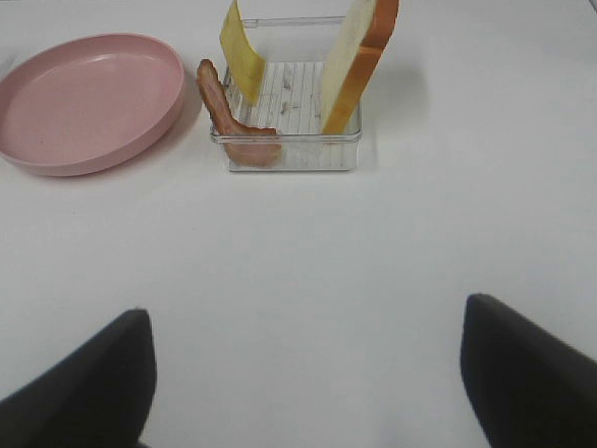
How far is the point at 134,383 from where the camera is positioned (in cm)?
10.7

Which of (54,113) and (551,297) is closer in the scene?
(551,297)

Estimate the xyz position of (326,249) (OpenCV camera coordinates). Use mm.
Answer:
(23, 21, 419)

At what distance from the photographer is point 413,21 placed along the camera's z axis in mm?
612

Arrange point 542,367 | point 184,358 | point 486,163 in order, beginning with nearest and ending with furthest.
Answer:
1. point 542,367
2. point 184,358
3. point 486,163

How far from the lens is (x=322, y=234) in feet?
1.407

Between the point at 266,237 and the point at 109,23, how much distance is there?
0.412 metres

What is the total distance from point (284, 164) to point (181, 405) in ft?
0.729

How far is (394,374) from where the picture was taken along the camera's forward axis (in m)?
0.352

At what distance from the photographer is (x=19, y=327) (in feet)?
1.298

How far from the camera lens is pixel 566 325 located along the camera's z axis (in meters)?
0.366

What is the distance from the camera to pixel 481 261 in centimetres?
40.2

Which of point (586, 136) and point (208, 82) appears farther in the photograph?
point (586, 136)

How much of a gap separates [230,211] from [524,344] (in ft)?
1.226

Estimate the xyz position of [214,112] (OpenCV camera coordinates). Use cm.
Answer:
(-7.3, -9.8, 44.2)

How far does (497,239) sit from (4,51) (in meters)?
0.613

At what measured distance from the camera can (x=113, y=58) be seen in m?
0.589

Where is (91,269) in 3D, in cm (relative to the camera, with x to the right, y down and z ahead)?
(-17.1, 3.7, 42.4)

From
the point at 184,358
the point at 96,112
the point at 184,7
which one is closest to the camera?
the point at 184,358

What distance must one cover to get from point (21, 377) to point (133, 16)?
47.8cm

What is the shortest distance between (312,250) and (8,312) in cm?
24.3

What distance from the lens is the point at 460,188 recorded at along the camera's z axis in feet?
1.473
